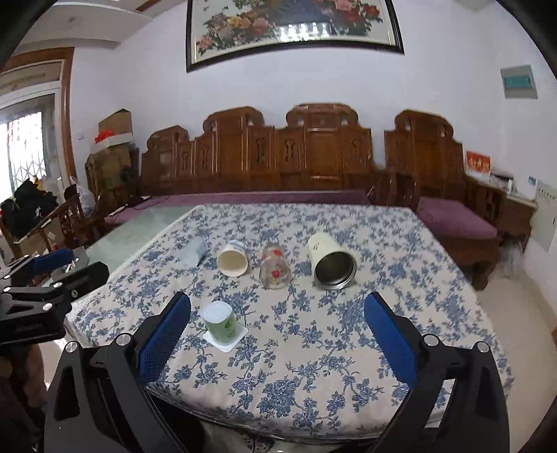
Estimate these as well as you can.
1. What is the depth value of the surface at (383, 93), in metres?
roughly 1.178 m
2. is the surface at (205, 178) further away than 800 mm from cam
yes
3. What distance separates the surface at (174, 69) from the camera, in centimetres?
roughly 139.4 cm
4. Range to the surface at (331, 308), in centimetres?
roughly 38.2 cm
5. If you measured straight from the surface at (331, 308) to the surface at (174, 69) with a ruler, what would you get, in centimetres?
roughly 224.8 cm
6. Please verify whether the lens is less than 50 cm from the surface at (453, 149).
no
